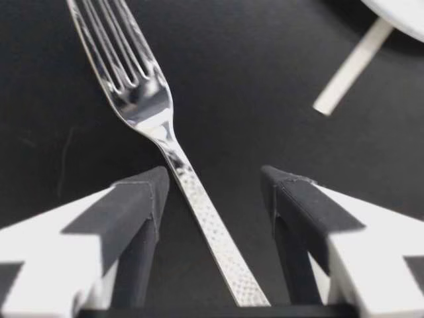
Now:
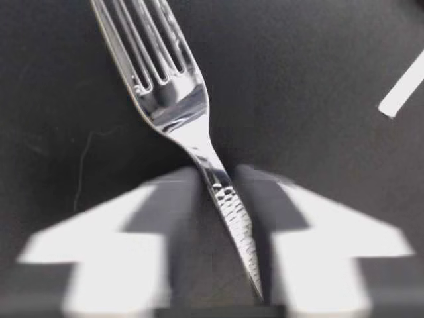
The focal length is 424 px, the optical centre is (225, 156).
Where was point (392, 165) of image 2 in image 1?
[330, 156]
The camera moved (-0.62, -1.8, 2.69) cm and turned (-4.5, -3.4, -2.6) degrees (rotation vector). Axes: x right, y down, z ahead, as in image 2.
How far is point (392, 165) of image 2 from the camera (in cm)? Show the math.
Match in image 1: (330, 156)
Lens distortion: small
Without the rotation = (330, 156) rotated by (4.5, 3.4, 2.6) degrees = (358, 128)
Parallax in y = 128 - 165 = -37 px
Pixels from centre = 128 - 156 = -28 px
Depth = (focal length * move down - pixels from centre * move ahead) / parallax = (424 * (-1.8) - (-28) * 2.69) / (-37) = (-763.2 - (-75.32)) / (-37) = -687.88 / (-37) = 18.6 cm
